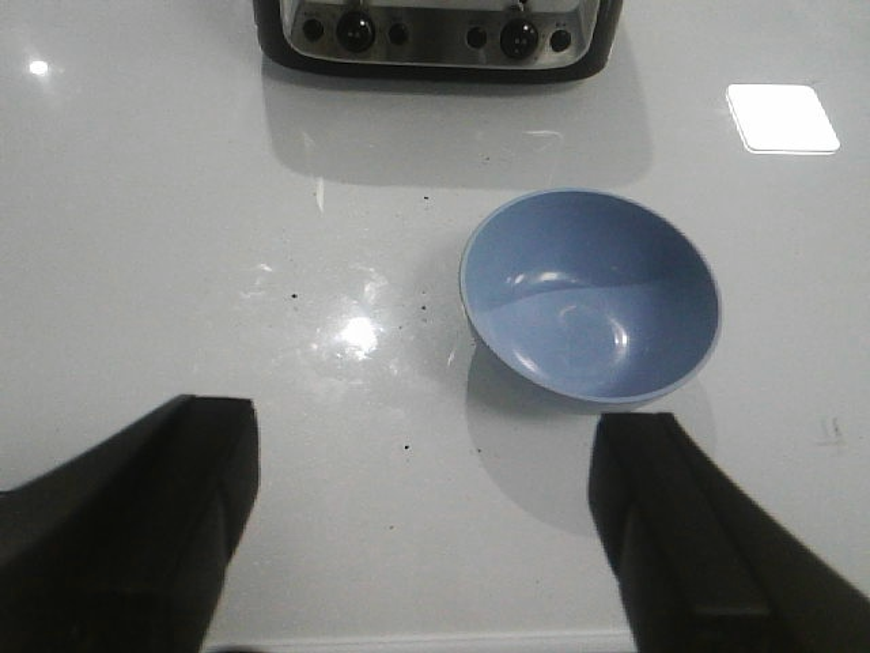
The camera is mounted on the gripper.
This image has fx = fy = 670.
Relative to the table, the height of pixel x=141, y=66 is 0.000 m.
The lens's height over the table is 0.332 m.
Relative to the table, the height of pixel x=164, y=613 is 0.252 m.
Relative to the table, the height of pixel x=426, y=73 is 0.019 m.
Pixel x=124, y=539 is 0.249 m above the table.
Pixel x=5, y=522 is 0.255 m above the table.
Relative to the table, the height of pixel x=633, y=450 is 0.240 m.
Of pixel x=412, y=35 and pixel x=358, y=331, pixel x=358, y=331 is lower.
